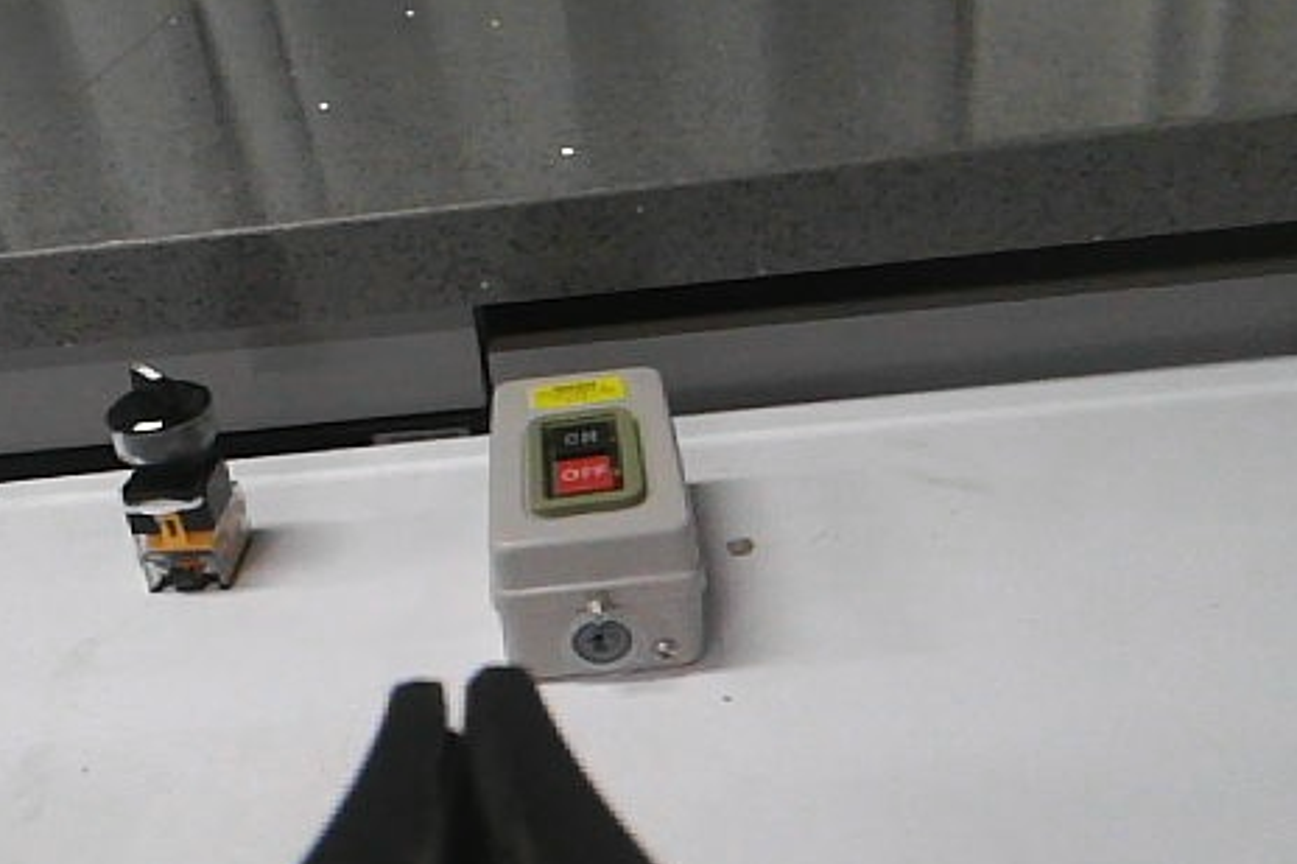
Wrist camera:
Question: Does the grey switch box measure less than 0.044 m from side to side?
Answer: No

